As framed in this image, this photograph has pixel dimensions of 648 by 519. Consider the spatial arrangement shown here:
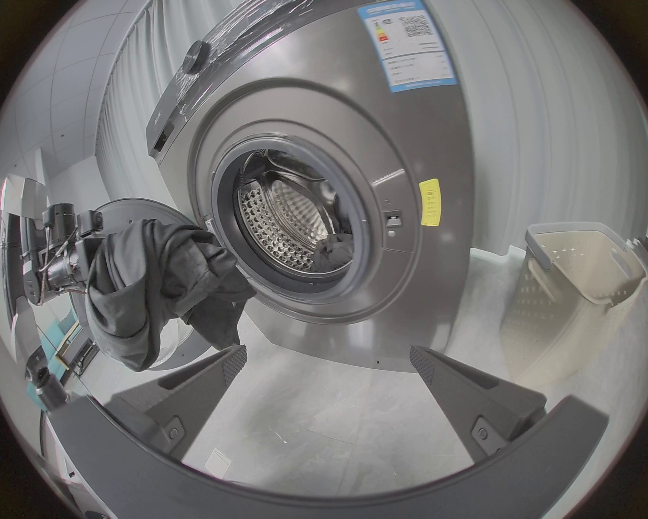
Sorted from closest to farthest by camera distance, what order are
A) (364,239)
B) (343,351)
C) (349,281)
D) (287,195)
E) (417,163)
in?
(417,163) < (364,239) < (349,281) < (343,351) < (287,195)

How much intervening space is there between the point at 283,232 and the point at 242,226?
236 millimetres

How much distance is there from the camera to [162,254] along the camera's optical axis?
0.142 metres

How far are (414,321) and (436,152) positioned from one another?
0.270 metres

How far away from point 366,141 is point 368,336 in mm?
362

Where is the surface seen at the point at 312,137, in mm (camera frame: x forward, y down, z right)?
(186, -147, -13)

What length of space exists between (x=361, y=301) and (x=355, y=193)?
0.196 meters

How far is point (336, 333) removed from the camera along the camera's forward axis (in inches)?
16.02

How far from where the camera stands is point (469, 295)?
0.550 meters

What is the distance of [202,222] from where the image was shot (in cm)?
36.3

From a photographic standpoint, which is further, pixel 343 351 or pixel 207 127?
pixel 343 351

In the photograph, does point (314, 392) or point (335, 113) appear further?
point (314, 392)

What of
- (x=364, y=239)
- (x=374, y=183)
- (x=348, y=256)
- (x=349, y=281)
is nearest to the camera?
(x=374, y=183)

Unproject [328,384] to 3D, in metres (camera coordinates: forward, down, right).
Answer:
(0.475, 0.389, 0.014)

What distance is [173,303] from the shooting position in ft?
0.515

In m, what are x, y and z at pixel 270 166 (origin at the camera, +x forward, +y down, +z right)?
(0.530, -0.308, -0.176)

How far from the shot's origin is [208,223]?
1.171ft

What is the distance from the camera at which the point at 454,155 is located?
136mm

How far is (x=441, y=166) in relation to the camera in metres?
0.148

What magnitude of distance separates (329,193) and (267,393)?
2.246 feet

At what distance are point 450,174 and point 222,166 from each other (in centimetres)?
32.5

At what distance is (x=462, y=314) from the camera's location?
0.503 metres
